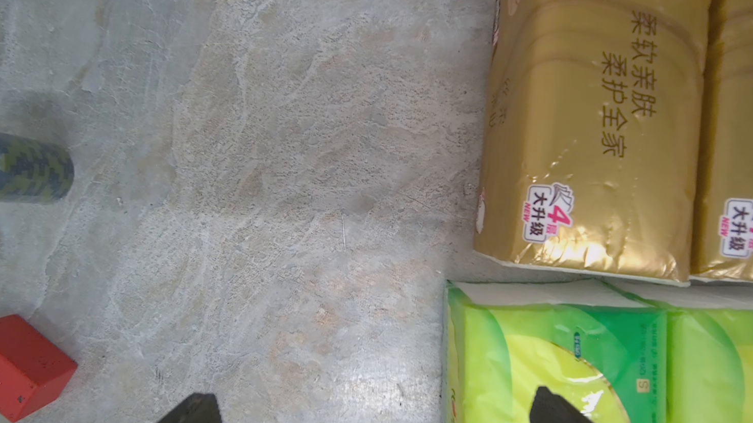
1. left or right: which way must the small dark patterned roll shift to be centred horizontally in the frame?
right
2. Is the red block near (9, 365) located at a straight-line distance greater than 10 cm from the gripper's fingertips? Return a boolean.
true
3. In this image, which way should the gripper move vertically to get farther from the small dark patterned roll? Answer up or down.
down
